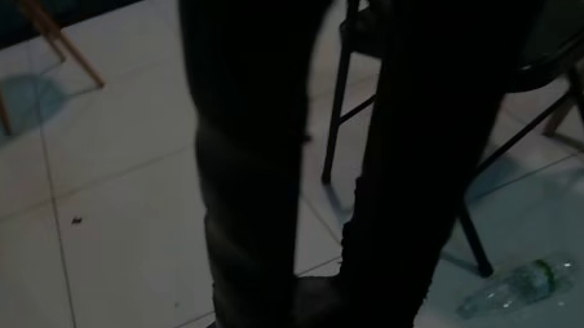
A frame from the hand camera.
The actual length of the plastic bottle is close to 217mm.
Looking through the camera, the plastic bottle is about 882mm away.
